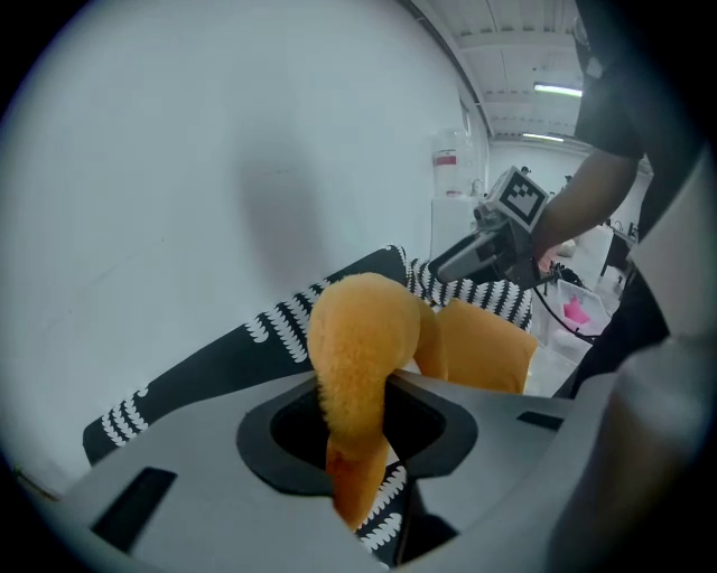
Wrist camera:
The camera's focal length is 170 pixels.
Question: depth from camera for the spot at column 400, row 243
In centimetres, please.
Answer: Approximately 91.0 cm

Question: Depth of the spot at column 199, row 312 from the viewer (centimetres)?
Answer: Approximately 33.4 cm

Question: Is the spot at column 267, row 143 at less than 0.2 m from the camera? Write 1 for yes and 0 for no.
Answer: 0

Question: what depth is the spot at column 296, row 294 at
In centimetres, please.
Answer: Approximately 51.8 cm

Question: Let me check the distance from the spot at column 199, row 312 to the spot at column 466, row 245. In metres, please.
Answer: Approximately 0.596 m

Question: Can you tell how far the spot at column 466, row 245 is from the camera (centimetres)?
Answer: Approximately 24.3 cm

